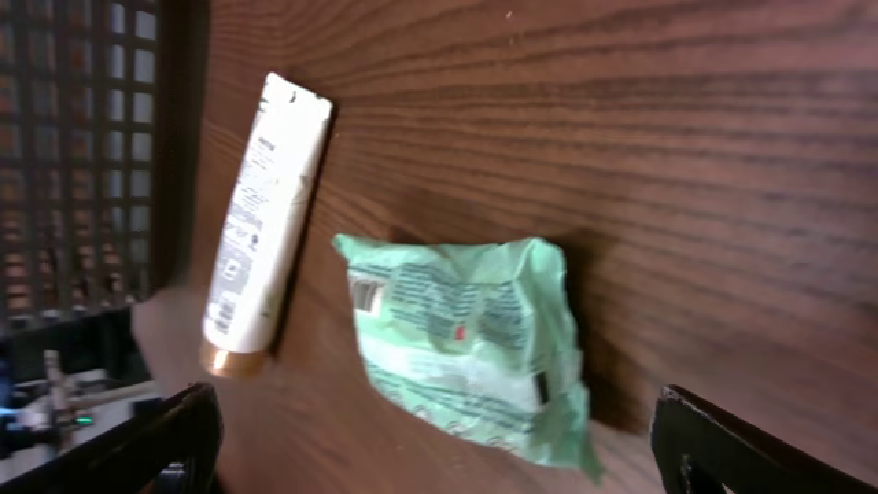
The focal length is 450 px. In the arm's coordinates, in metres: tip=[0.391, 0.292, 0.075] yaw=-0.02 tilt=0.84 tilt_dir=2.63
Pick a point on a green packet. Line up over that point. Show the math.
Green packet: at (471, 354)
Going straight down, the gripper lands at: (604, 334)
Error right in the picture ≈ -0.028 m
Error up in the picture ≈ -0.006 m
Picture right, in the arm's axes = (cos(yaw), sin(yaw)) = (cos(-0.02), sin(-0.02)) = (1.000, -0.020)
Picture up, in the arm's axes = (-sin(yaw), cos(yaw)) = (0.020, 1.000)
Move = error right × picture right + error up × picture up = -0.028 × (1.000, -0.020) + (-0.006) × (0.020, 1.000) = (-0.028, -0.005) m
Target = tip + move = (0.391, 0.292) + (-0.028, -0.005) = (0.363, 0.287) m
Distance to move = √((-0.028)² + (-0.005)²) = 0.028 m
Already lined up (within 0.02 m)? 0.028 ≥ 0.02, so no
